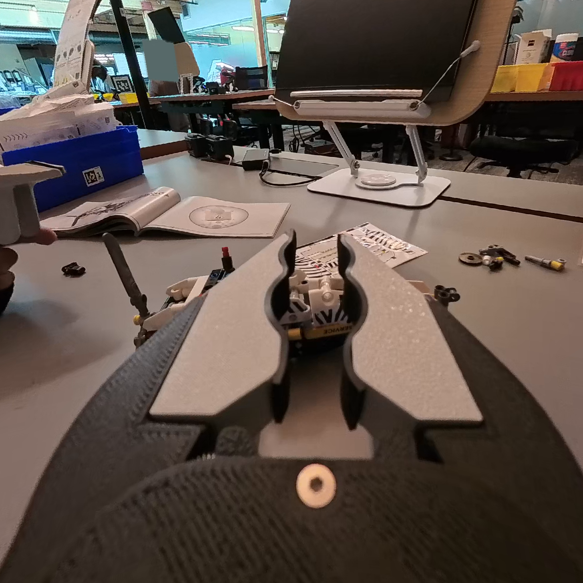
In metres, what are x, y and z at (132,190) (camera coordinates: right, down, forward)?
(-0.309, -0.206, 0.651)

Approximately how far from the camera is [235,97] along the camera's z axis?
2369mm

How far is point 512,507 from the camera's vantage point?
4.8 centimetres

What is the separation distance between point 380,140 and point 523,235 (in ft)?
6.919

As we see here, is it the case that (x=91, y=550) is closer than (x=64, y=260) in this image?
Yes

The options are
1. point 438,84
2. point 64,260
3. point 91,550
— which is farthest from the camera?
point 64,260

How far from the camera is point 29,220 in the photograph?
30.8 cm

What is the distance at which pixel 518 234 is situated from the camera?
14.40 inches

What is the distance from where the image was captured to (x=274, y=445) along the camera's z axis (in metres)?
0.194

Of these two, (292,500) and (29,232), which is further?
(29,232)

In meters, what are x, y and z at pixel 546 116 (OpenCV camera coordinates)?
(1.142, -0.788, 1.271)

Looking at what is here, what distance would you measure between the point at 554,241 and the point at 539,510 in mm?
404

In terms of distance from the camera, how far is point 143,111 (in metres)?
1.638

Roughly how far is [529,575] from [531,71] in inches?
69.50

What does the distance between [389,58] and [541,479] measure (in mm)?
484

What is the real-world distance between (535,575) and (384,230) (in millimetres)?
394

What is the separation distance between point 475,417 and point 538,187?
1.969 ft

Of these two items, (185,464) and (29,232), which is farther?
(29,232)

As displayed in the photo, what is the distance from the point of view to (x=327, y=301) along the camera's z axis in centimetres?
21.3

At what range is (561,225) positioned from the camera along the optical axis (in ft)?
1.220

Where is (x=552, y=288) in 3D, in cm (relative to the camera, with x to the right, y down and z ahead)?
(24.0, -0.5, 27.6)

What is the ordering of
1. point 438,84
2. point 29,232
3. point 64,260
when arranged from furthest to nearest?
point 64,260 → point 438,84 → point 29,232

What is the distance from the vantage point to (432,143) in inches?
144.52
